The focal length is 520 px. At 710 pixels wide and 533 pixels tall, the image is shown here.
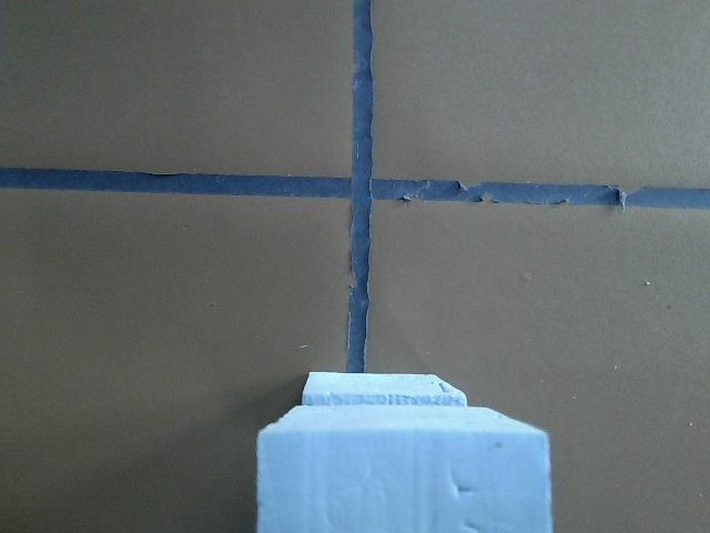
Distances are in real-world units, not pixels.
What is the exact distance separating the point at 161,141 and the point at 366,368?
14.6 cm

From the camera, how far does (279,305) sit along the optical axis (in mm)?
245

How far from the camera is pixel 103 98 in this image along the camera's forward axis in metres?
0.248

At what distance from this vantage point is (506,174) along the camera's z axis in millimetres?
251

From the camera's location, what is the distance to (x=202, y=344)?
243 mm

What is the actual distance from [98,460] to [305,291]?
124 mm

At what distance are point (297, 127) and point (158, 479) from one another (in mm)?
178

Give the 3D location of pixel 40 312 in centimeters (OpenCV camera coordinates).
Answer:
(-14.8, 2.0, 24.2)

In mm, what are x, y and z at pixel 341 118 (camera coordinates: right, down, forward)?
(-7, -73, 250)

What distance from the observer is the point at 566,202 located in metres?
0.251

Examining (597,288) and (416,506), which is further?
(597,288)

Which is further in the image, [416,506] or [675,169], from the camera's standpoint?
[675,169]

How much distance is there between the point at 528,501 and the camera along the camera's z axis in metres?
0.120

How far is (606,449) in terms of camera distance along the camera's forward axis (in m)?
0.246

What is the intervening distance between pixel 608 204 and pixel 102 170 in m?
0.245

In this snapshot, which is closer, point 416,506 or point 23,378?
point 416,506

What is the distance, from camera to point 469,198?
250 mm

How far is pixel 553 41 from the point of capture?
0.837ft

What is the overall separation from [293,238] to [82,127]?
0.375ft

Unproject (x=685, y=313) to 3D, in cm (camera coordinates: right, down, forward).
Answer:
(16.0, 2.1, 25.0)

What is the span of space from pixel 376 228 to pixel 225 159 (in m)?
0.080
